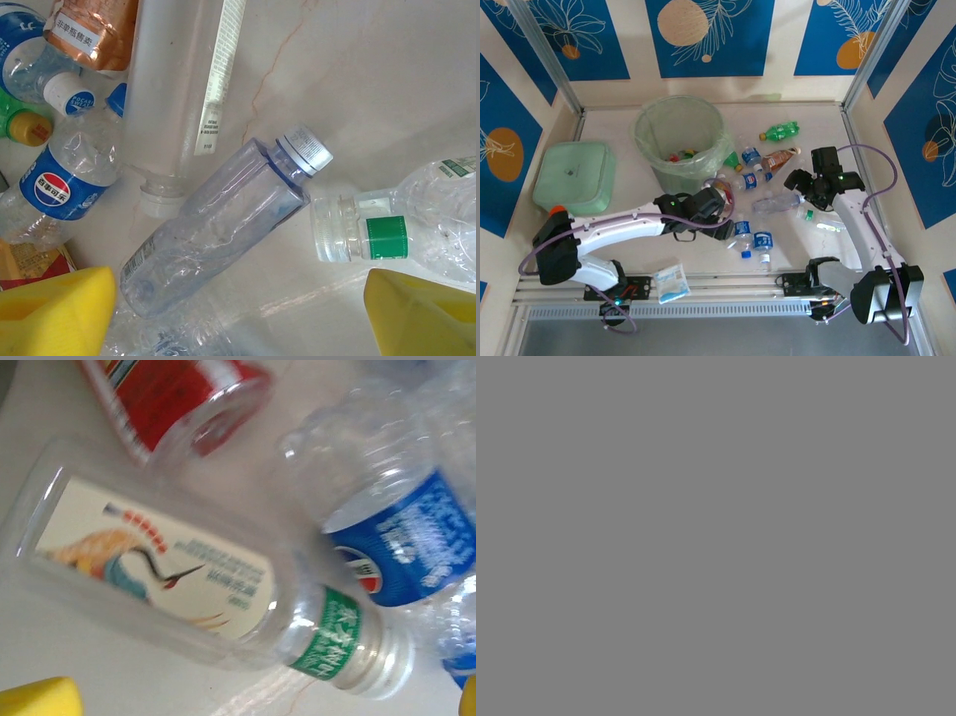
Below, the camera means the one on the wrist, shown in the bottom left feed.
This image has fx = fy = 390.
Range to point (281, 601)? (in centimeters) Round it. Approximately 14cm
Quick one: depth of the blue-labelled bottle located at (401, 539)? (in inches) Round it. Approximately 6in
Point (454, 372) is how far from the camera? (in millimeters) Approximately 160mm
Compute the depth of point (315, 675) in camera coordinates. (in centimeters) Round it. Approximately 16cm
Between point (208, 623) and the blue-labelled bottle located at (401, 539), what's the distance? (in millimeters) Approximately 81mm
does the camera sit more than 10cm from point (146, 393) Yes
